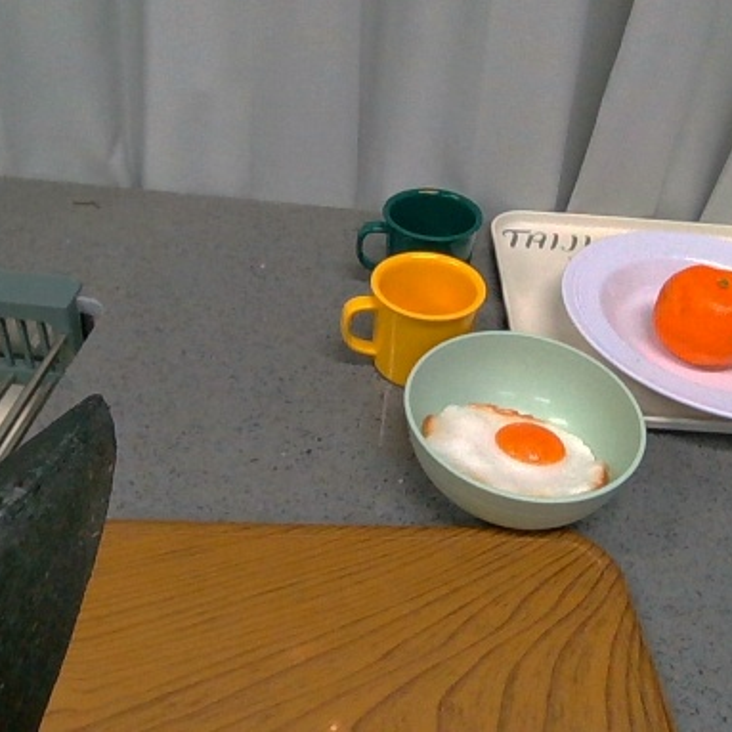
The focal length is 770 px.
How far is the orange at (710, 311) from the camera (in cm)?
54.9
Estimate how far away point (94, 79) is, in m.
0.670
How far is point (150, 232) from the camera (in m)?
0.675
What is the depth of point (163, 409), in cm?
48.0
